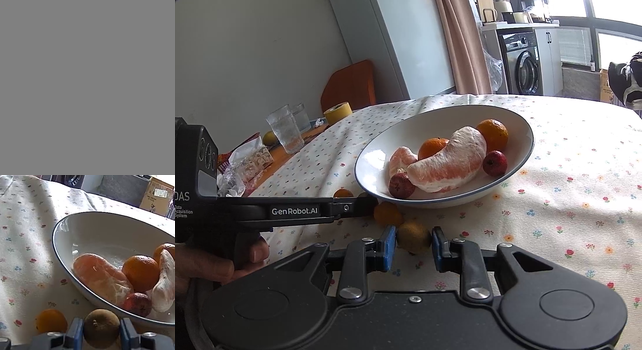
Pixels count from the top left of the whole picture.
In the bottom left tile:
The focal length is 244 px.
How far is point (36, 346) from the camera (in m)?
0.09
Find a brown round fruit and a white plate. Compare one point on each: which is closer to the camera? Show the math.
Brown round fruit: at (102, 332), depth ≈ 13.1 cm
White plate: at (73, 231), depth ≈ 29.5 cm
Comparison: 13.1 < 29.5
Closer: brown round fruit
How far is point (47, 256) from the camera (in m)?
0.28
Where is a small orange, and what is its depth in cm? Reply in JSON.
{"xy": [50, 321], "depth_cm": 18.6}
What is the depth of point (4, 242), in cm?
27.8
